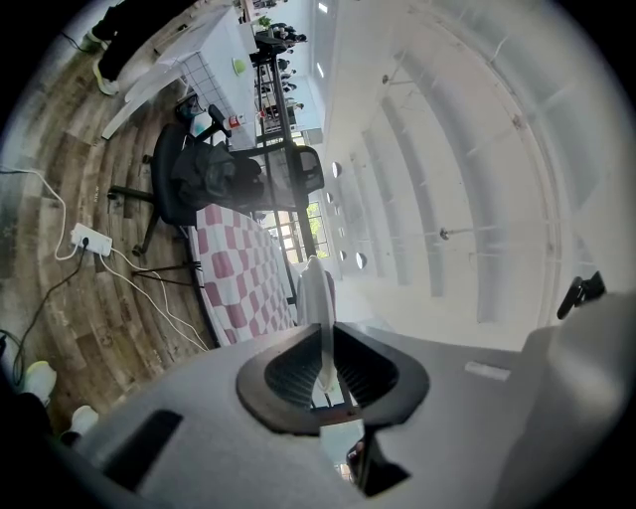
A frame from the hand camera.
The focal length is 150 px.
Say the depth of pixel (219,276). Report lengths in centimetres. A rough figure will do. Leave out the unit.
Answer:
45
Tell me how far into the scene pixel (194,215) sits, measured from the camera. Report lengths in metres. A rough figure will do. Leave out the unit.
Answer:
0.60
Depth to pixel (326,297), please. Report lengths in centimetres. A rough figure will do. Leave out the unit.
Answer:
11
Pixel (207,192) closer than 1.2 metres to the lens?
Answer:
yes
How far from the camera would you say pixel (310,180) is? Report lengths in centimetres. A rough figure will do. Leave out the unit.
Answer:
100
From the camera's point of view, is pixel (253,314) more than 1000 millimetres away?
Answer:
no
